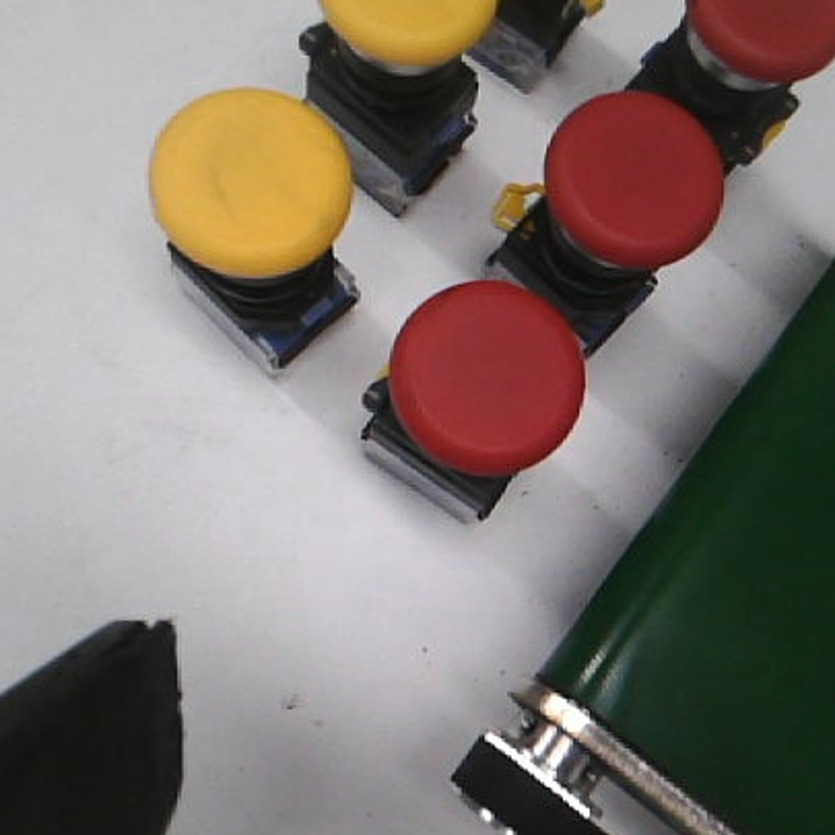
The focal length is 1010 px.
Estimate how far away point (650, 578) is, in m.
0.198
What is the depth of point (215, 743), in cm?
24.1
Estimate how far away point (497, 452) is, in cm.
19.0
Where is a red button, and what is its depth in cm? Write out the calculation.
Position in the image: (487, 372)
Endpoints: (390, 378), (584, 378)
Size in the image = 584 − 390 = 194 px
Actual size ≈ 3.7 cm
Distance = focal length × actual size ÷ size in the image = 1010 × 3.7 ÷ 194 = 19.3 cm
